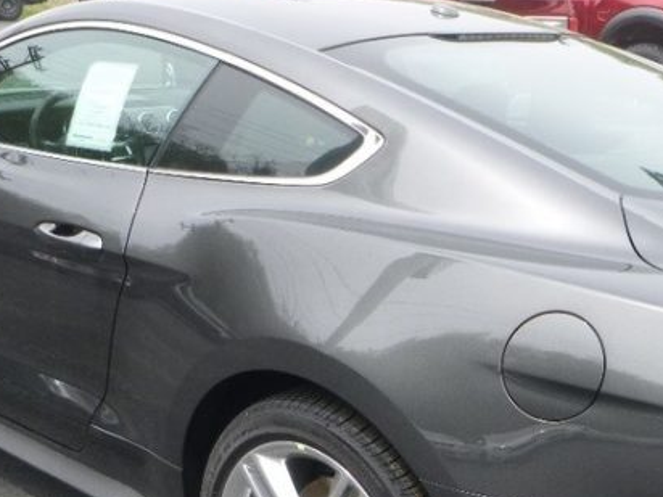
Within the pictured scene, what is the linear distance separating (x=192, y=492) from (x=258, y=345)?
552 millimetres

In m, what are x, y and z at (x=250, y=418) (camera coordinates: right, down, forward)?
(-0.17, 0.37, 2.69)

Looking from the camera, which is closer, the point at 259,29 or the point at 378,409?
the point at 378,409

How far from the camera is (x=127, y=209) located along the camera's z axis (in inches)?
120

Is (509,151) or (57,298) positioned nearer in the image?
(509,151)

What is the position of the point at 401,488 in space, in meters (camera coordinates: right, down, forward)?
(0.13, 0.46, 2.37)

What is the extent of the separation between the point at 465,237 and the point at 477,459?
0.45m

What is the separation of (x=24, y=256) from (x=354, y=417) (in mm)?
1218

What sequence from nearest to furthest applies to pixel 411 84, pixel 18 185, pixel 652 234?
pixel 652 234, pixel 411 84, pixel 18 185

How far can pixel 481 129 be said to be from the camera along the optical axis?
8.79 feet

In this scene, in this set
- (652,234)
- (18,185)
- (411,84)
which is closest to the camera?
(652,234)

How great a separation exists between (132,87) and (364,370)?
126cm

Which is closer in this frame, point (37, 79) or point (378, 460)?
point (378, 460)

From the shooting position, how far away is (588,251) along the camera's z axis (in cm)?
231

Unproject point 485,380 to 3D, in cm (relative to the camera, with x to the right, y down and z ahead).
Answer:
(28, 24, 222)

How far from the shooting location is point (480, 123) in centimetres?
272

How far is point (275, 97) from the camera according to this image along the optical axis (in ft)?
9.68

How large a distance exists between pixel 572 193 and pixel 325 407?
25.7 inches

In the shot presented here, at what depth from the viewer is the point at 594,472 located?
2.09 meters

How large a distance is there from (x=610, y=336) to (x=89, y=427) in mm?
1564

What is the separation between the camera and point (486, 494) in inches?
87.1

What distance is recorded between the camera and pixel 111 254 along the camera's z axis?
303 centimetres

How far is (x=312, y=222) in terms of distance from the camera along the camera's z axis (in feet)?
8.69
